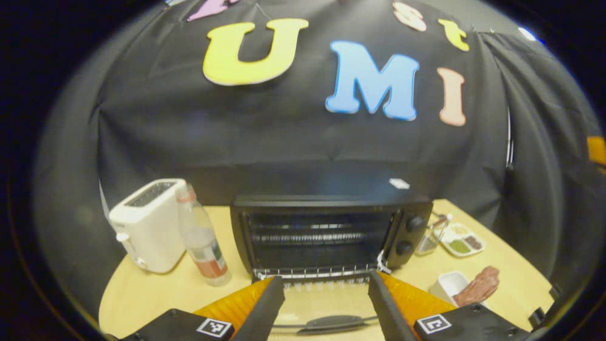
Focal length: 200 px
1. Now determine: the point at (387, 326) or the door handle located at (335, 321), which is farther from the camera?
The door handle located at (335, 321).
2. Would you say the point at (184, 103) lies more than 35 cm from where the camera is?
Yes.
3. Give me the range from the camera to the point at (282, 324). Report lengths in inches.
8.9 in.
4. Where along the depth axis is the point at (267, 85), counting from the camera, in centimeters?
55.0 cm.
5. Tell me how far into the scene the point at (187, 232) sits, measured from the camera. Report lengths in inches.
10.4 in.
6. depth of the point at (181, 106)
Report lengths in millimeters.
524 mm.
